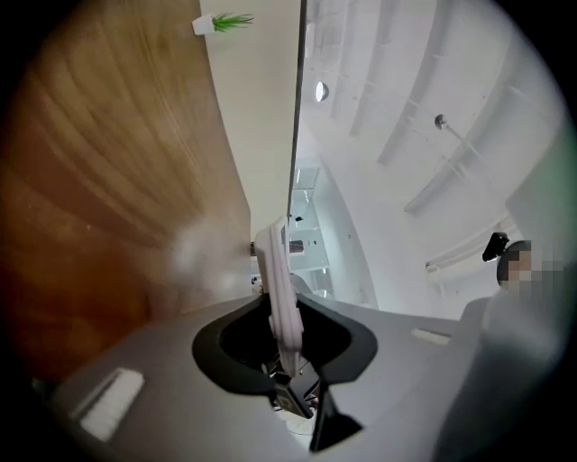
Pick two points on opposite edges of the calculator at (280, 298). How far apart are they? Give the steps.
Actual size ≈ 1.9 cm
Endpoints: (269, 300), (296, 296)
Size in the image = √((296 - 269)² + (300 - 296)²) = 27 px
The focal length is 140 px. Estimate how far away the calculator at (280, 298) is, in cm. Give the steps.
Depth = focal length × actual size / size in the image = 140 × 1.9 / 27 = 9.9 cm
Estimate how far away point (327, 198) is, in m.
3.825
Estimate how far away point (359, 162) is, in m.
2.907
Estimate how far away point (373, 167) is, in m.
2.847
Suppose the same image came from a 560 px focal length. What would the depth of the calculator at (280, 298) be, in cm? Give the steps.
Depth = focal length × actual size / size in the image = 560 × 1.9 / 27 = 39.4 cm
